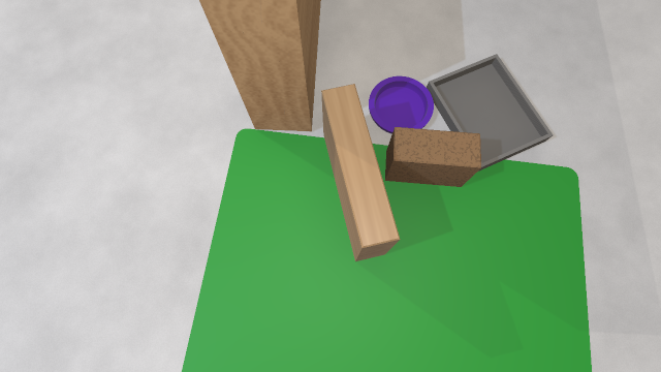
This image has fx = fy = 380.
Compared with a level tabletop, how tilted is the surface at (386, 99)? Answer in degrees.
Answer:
0°
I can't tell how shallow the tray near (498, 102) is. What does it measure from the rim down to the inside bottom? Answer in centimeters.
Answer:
0.9 centimeters
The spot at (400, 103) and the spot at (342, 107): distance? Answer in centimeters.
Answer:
9.0 centimeters
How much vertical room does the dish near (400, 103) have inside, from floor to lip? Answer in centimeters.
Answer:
0.6 centimeters
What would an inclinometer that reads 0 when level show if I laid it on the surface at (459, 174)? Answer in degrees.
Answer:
90°
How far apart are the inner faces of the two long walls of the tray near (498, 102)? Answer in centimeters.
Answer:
5.8 centimeters
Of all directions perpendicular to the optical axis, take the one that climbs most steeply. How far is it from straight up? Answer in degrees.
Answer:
72°
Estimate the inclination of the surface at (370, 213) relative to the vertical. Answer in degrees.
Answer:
90°
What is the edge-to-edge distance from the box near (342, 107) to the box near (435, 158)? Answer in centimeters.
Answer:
1.5 centimeters
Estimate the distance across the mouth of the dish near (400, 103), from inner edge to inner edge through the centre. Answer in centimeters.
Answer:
4.2 centimeters
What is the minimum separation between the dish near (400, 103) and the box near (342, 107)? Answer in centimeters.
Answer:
1.8 centimeters
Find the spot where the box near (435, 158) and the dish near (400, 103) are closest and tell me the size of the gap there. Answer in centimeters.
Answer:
1.2 centimeters
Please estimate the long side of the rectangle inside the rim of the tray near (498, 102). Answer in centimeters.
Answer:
7.5 centimeters
